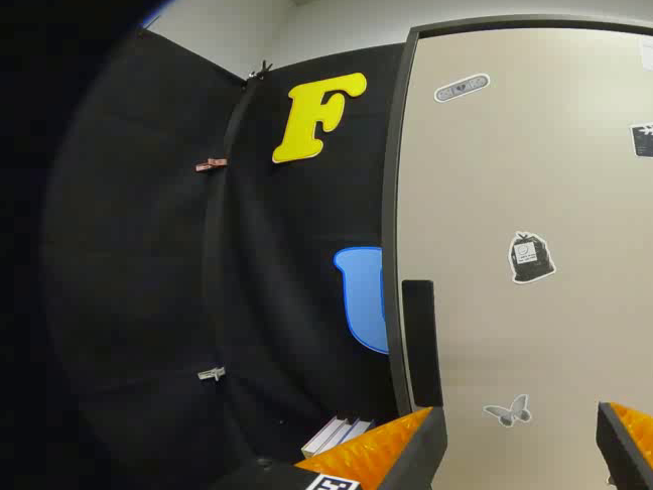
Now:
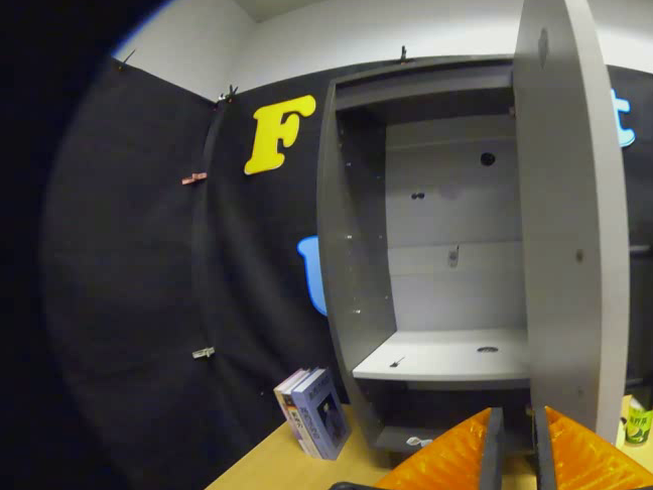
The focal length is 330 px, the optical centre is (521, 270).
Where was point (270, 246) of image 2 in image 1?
[298, 252]
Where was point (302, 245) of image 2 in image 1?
[341, 256]
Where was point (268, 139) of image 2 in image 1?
[304, 122]
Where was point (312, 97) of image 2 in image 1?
[363, 74]
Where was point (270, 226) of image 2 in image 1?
[297, 228]
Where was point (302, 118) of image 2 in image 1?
[349, 98]
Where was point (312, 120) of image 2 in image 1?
[364, 101]
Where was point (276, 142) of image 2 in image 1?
[314, 126]
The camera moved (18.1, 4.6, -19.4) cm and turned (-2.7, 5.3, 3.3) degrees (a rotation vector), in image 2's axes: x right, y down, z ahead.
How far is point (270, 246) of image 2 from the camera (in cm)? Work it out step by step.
Match in image 1: (298, 252)
Lens distortion: too large to triangulate
Depth ≈ 87.1 cm
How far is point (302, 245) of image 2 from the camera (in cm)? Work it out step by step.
Match in image 1: (341, 256)
Lens distortion: too large to triangulate
Depth ≈ 90.3 cm
